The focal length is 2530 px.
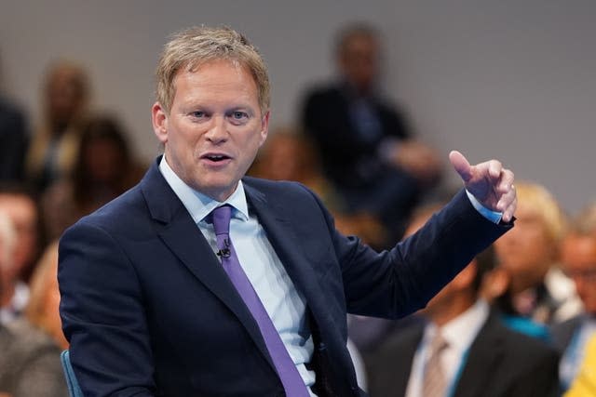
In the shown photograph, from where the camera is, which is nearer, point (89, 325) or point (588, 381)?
point (89, 325)

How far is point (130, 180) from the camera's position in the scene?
14.9 metres

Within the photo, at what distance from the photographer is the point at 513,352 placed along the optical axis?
8.48 metres

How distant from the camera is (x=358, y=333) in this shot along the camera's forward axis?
35.5 ft

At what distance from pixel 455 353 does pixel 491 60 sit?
6.51 m

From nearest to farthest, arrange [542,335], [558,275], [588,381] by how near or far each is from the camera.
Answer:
1. [588,381]
2. [542,335]
3. [558,275]

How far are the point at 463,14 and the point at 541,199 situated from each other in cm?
433

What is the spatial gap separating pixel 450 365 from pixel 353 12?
292 inches

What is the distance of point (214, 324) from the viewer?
4.77 metres

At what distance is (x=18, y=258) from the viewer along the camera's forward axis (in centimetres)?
1124

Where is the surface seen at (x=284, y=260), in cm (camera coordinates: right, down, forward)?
(-3, 13, 516)

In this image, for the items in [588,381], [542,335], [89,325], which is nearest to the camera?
[89,325]

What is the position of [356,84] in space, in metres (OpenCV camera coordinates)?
(0.35, -0.69, 15.24)

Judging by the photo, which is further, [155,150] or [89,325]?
[155,150]

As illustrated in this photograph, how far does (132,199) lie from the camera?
500 centimetres

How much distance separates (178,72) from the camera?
4926mm

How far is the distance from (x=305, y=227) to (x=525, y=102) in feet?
31.6

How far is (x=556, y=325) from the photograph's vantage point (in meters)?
9.79

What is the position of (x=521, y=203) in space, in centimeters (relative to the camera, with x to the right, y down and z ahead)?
(96, 2, 1089)

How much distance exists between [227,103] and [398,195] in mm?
9559

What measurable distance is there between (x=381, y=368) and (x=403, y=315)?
3.31 meters

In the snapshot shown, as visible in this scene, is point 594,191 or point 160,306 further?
point 594,191

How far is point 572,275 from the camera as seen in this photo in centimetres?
959
